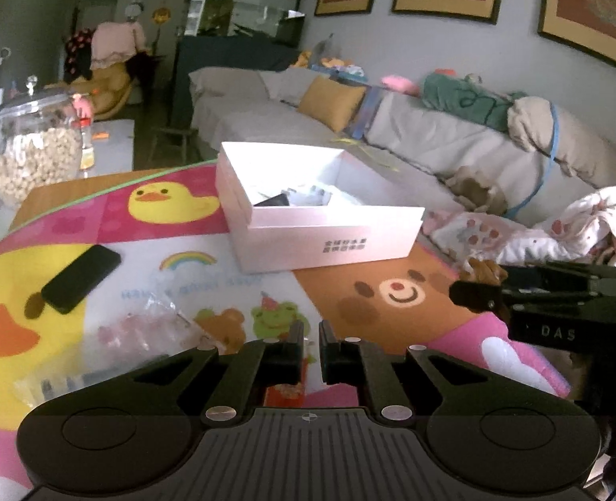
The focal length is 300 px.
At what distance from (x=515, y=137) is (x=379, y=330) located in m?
0.89

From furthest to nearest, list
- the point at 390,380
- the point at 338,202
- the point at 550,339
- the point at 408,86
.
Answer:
the point at 408,86 → the point at 338,202 → the point at 550,339 → the point at 390,380

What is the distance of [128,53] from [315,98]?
5.381 feet

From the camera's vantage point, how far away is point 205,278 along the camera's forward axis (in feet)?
0.83

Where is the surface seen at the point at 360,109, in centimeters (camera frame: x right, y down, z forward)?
(24.4, -66.2, 128.1)

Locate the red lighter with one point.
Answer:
[286,392]

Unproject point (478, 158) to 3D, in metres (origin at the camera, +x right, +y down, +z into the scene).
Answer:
(0.588, -0.320, 0.880)

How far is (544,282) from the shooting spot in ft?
0.62

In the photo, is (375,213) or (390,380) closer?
(390,380)

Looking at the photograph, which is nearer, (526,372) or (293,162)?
(526,372)

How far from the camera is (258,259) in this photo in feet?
0.87

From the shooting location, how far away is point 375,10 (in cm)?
138.5

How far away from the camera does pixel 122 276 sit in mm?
227

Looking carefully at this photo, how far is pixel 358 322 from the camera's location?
0.812 ft

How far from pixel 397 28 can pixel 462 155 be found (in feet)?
3.24

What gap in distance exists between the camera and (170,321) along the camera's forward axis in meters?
0.21

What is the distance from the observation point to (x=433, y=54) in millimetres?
1158

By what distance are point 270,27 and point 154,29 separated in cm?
264.1
